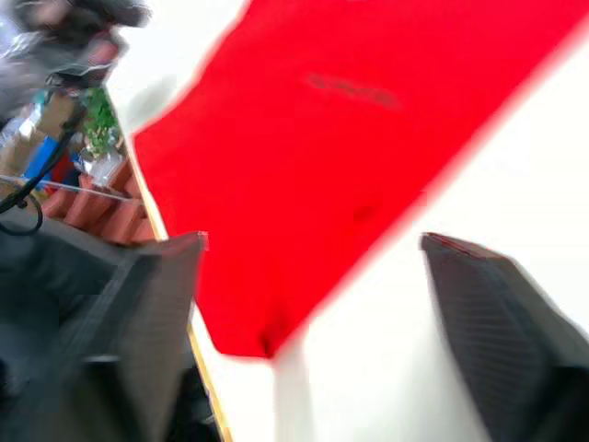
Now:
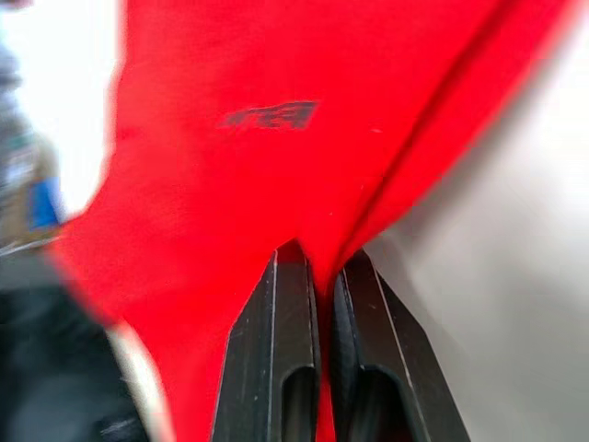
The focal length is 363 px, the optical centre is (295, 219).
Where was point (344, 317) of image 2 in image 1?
on the gripper
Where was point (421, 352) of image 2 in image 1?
on the gripper
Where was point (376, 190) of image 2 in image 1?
moved
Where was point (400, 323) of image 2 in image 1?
on the gripper
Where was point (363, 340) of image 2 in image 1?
on the gripper
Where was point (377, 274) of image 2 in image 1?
on the gripper
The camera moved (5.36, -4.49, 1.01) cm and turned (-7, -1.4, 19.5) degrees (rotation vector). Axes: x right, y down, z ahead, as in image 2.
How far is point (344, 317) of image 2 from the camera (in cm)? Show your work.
Match in image 1: it moves with the camera, so can't triangulate
Estimated depth ≈ 6.4 cm
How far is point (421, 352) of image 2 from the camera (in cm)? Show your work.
Match in image 1: it moves with the camera, so can't triangulate
Estimated depth ≈ 6.0 cm
